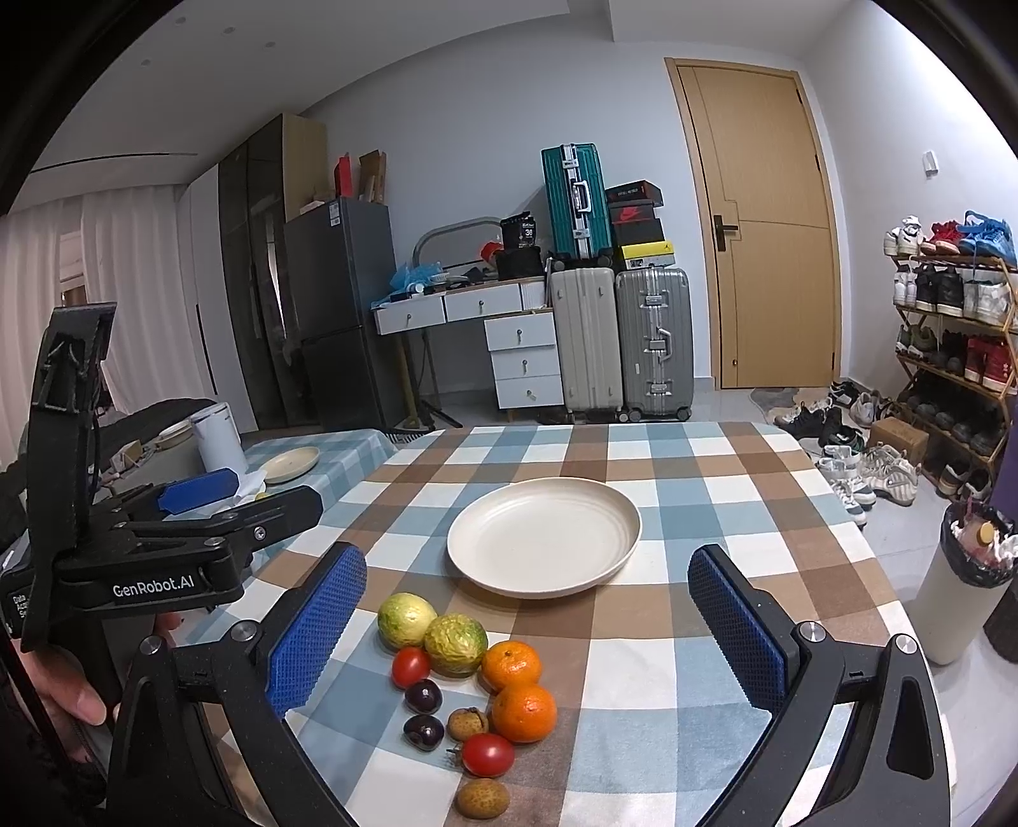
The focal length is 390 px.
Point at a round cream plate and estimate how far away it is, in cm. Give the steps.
Pixel: (557, 535)
Edges: (448, 538), (639, 538)
Span in the image = 639 - 448 = 191 px
Actual span ~ 19.6 cm
Distance from the camera = focal length * actual span / span in the image = 390 * 19.6 / 191 = 40.0 cm
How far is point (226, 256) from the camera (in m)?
2.070
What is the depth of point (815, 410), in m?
1.507
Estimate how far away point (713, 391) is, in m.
2.250
